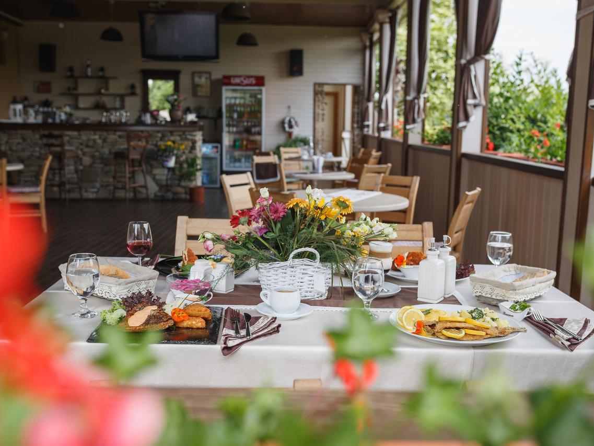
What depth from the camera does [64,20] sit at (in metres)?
13.0

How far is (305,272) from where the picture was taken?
1992 mm

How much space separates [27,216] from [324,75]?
27.1 ft

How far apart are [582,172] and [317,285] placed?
2146 millimetres

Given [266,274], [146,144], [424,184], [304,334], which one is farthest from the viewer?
[146,144]

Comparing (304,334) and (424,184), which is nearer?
(304,334)

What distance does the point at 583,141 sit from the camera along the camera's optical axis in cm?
341

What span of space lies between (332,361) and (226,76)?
1307 cm

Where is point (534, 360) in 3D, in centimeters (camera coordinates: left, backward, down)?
(-62, -157, 36)

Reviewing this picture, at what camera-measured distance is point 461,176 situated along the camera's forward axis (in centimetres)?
589

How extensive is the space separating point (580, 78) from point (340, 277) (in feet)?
7.91

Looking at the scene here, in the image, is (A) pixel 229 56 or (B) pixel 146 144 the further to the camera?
(A) pixel 229 56

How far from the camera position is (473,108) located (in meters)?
5.54

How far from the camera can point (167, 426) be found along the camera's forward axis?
387mm

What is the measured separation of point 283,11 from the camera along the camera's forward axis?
1191cm

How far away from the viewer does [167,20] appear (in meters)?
10.1

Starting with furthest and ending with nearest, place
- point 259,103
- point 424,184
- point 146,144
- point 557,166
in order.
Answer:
point 259,103
point 146,144
point 424,184
point 557,166

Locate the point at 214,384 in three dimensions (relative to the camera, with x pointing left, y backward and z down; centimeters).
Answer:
(21, -156, 42)

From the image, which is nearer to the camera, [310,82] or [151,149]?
[151,149]

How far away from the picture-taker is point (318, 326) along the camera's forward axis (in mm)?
1736

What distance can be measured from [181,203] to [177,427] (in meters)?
9.85

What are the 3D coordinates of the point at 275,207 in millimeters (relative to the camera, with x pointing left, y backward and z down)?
(73, -2020, -53)

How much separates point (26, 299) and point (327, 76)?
10606mm
